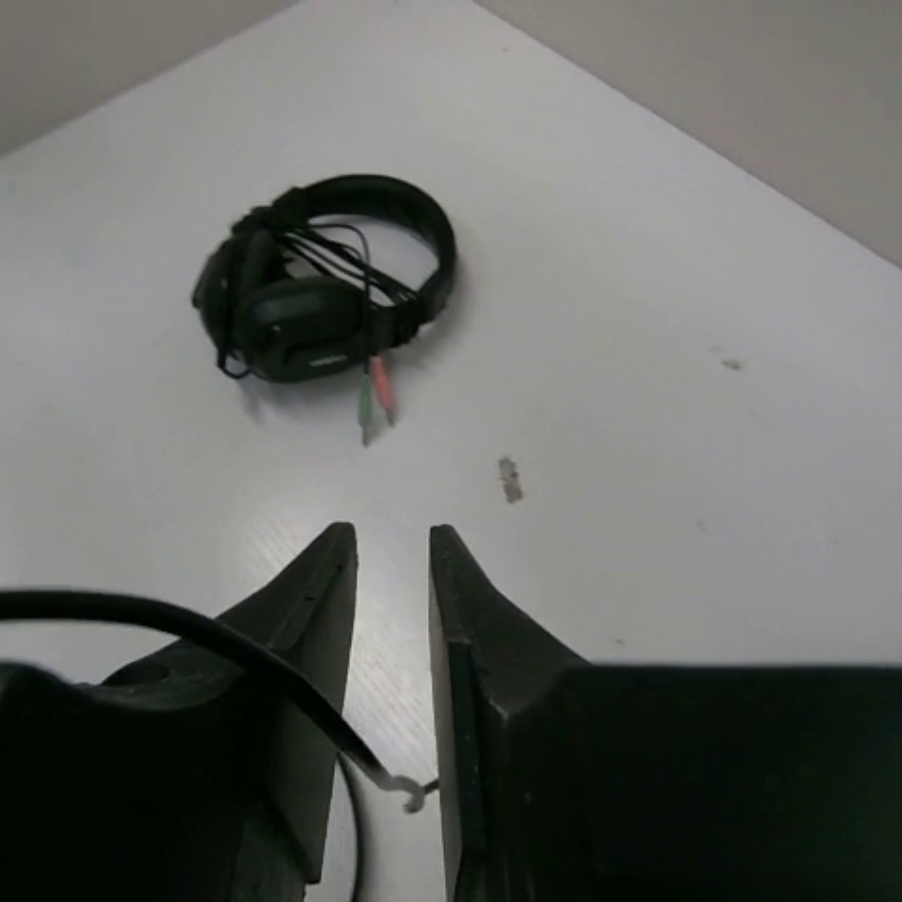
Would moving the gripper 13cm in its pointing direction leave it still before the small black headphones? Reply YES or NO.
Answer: YES
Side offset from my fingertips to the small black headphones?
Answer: left 7.1cm
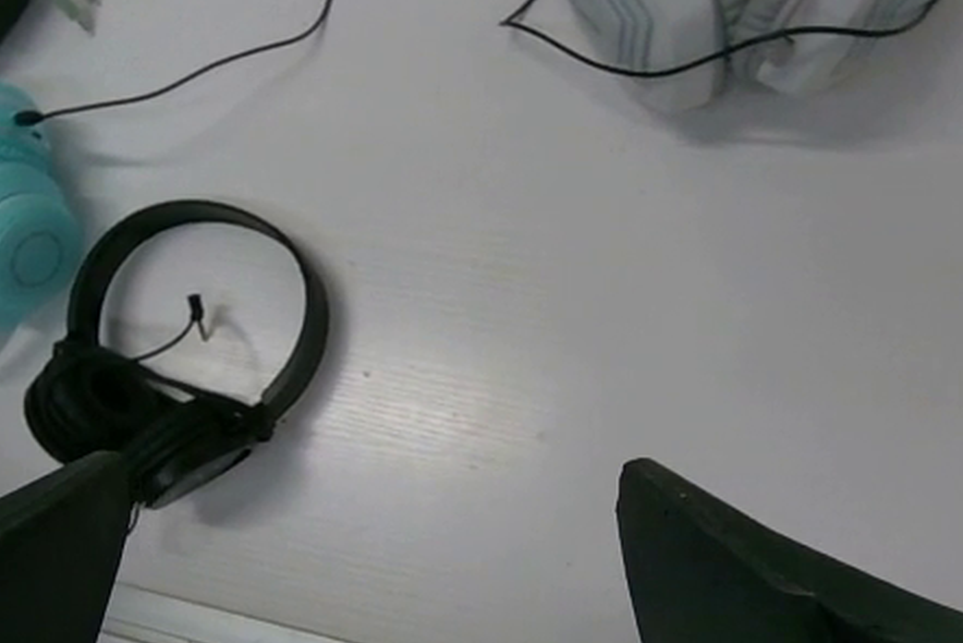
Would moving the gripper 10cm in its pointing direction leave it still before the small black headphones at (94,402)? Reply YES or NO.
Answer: YES
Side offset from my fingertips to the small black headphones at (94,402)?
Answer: left 15.1cm
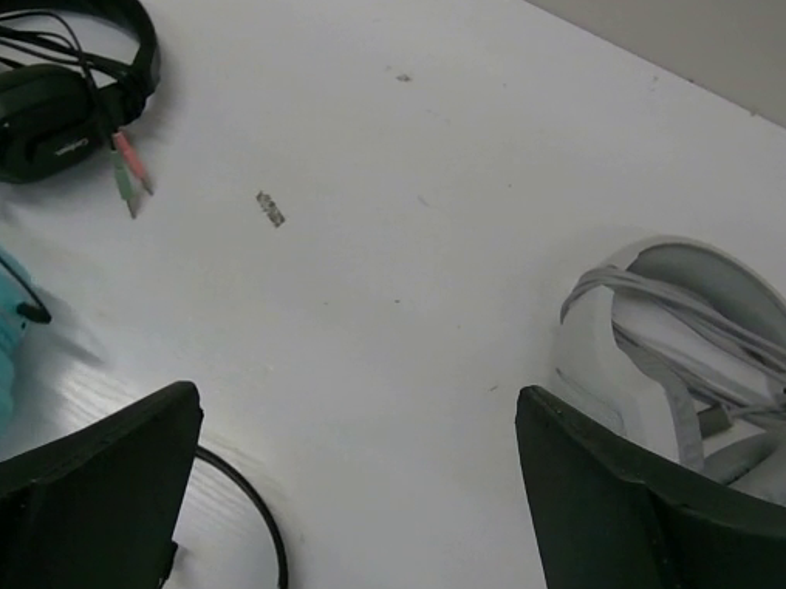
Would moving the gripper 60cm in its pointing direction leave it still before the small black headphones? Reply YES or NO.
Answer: NO
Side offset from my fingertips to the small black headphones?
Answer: left 21.7cm
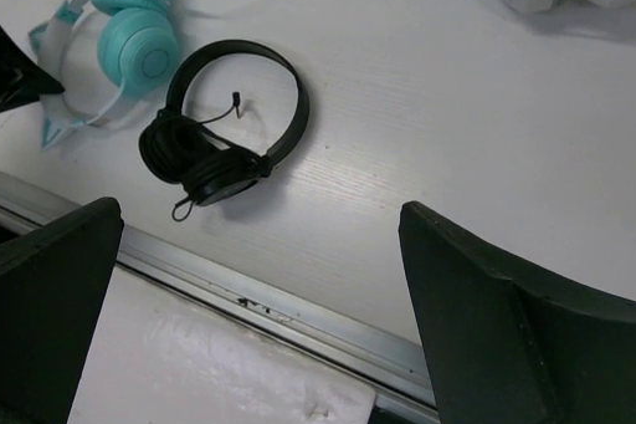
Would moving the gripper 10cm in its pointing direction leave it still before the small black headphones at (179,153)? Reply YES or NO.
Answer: YES
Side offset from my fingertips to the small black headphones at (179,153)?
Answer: left 8.5cm
